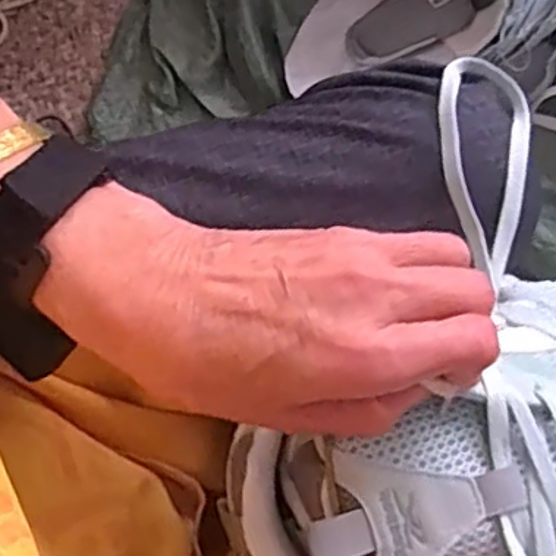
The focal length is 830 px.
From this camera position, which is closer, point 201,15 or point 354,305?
point 354,305

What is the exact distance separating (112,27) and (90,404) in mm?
581

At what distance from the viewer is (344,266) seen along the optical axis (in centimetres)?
28.5

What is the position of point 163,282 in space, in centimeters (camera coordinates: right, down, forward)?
(-3.9, 0.1, 29.0)

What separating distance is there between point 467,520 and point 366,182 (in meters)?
0.141

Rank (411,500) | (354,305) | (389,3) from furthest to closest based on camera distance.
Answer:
1. (389,3)
2. (411,500)
3. (354,305)

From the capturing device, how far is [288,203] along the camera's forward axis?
1.175 feet

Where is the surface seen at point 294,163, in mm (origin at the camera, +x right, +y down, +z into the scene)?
(7, -51, 363)

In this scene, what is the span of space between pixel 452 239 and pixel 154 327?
0.387 ft

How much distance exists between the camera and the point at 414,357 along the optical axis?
0.280 meters

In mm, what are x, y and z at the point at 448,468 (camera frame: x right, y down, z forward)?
(66, 72, 327)

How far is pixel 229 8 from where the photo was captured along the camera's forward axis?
813 millimetres

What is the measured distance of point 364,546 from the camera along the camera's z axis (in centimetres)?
31.9

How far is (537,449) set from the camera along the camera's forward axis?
1.094 feet

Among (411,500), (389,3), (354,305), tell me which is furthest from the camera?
(389,3)

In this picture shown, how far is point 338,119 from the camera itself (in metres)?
0.372

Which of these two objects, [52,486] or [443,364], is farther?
[52,486]

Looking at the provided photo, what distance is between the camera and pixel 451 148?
0.351 metres

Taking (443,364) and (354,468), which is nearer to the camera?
(443,364)

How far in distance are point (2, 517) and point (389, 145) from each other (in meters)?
0.208

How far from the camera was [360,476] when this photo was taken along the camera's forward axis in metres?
0.327

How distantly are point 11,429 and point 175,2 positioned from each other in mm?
601

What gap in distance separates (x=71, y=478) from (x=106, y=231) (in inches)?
4.76
